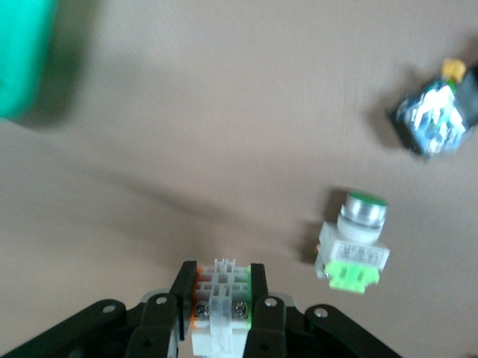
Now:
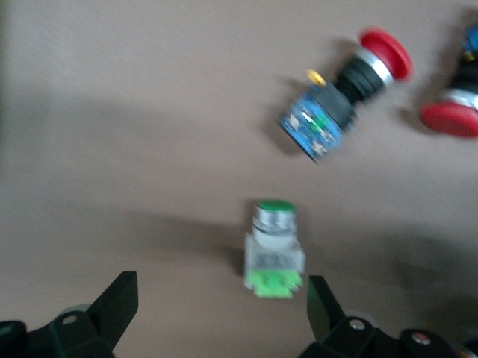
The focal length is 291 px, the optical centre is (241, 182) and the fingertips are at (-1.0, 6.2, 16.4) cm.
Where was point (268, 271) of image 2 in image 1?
[349, 264]
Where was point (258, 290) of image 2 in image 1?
[332, 281]
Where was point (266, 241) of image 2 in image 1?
[352, 233]
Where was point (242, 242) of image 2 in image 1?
[317, 230]
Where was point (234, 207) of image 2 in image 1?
[314, 193]
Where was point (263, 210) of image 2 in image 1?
[356, 201]
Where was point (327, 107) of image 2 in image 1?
[460, 101]
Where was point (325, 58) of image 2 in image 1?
[454, 50]
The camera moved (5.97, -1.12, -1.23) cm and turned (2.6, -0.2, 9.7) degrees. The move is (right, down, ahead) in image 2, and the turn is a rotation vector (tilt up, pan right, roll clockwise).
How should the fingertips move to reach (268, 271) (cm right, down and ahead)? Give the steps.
Same point in image 1: (349, 264)
Lens distortion: small
Corrected for the turn = (349, 264) rotated by (-2.6, 0.2, -9.7) degrees = (365, 259)
Shift in x = 365 - 268 = 97 px
Pixels from centre = 365 - 241 = 124 px
Depth = (focal length * move right - pixels from centre * move ahead) / shift = (291 * 5.97 - 124 * (-1.23)) / 97 = (1737.27 - (-152.52)) / 97 = 1889.79 / 97 = 19.5 cm
Right of the camera = (x - centre x) * depth / focal length = (268 - 241) * 19.5 / 291 = 1.8 cm
Down from the camera = (y - centre y) * depth / focal length = (271 - 182) * 19.5 / 291 = 6.0 cm
From the fingertips = (right, down, depth) - fingertips = (1.8, 6.0, 19.5) - (-1.0, 6.2, 16.4) = (2.8, -0.2, 3.1) cm
Would the fingertips close on that exact spot? no
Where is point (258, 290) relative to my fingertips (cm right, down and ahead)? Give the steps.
Same point in image 1: (332, 281)
Lens distortion: small
Corrected for the turn = (332, 281) rotated by (-2.6, 0.2, -9.7) degrees = (351, 279)
Shift in x = 351 - 258 = 93 px
Pixels from centre = 351 - 241 = 110 px
Depth = (focal length * move right - pixels from centre * move ahead) / shift = (291 * 5.97 - 110 * (-1.23)) / 93 = (1737.27 - (-135.3)) / 93 = 1872.57 / 93 = 20.1 cm
Right of the camera = (x - centre x) * depth / focal length = (258 - 241) * 20.1 / 291 = 1.2 cm
Down from the camera = (y - centre y) * depth / focal length = (290 - 182) * 20.1 / 291 = 7.5 cm
From the fingertips = (right, down, depth) - fingertips = (1.2, 7.5, 20.1) - (-1.0, 6.2, 16.4) = (2.2, 1.3, 3.7) cm
Would the fingertips close on that exact spot? no
